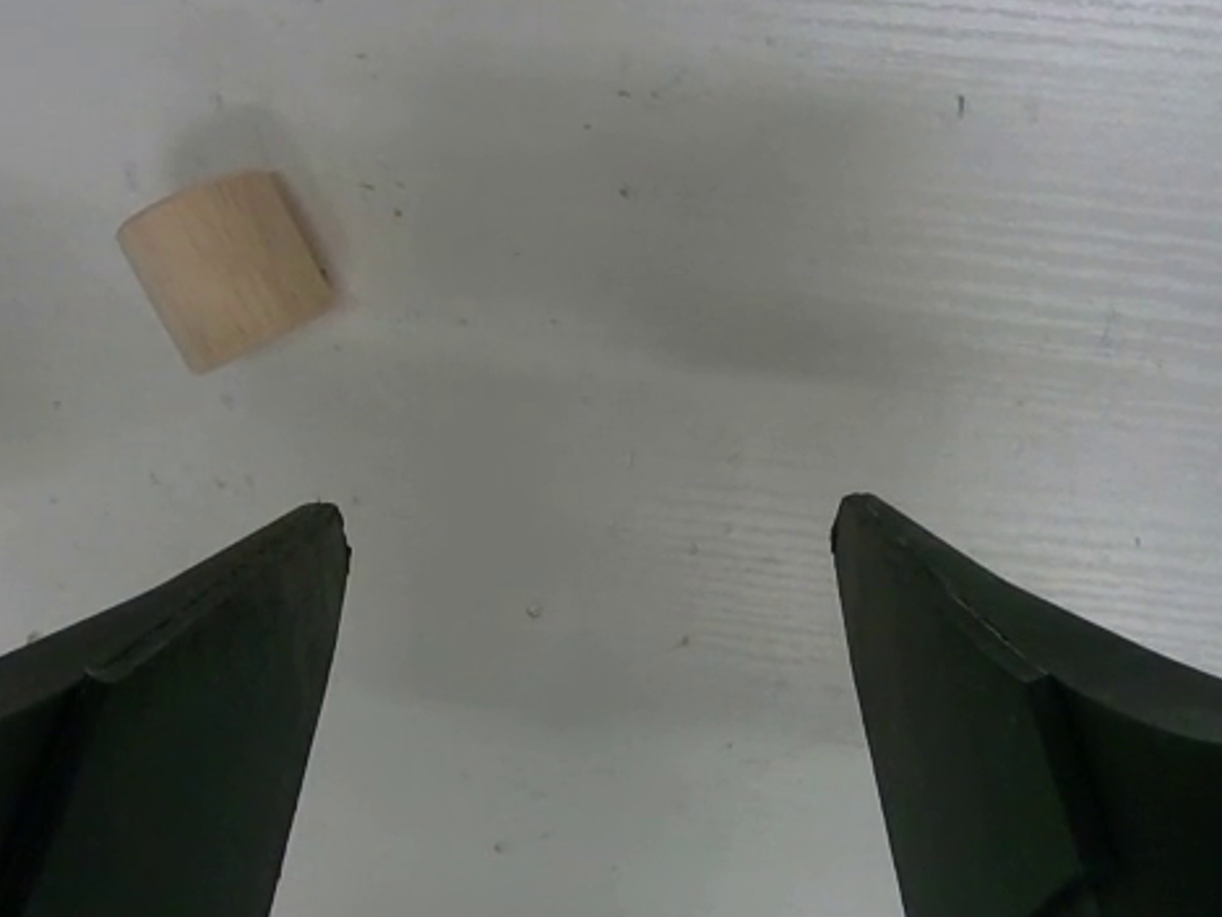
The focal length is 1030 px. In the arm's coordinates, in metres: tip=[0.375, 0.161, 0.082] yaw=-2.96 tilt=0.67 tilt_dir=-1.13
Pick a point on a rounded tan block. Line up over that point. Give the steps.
Rounded tan block: pixel (222, 261)
Spot straight below the gripper: (653, 425)
Error right in the picture ~ -0.071 m
Error up in the picture ~ 0.033 m
Picture right, in the arm's axes = (cos(yaw), sin(yaw)) = (cos(-2.96), sin(-2.96)) = (-0.984, -0.181)
Picture up, in the arm's axes = (-sin(yaw), cos(yaw)) = (0.181, -0.984)
Move = error right * picture right + error up * picture up = -0.071 * (-0.984, -0.181) + 0.033 * (0.181, -0.984) = (0.076, -0.020) m
New position = tip + move = (0.375, 0.161) + (0.076, -0.020) = (0.451, 0.141) m
Distance to move = sqrt(0.076**2 + (-0.020)**2) = 0.079 m
Already lined up (within 0.02 m)? 0.079 >= 0.02, so no
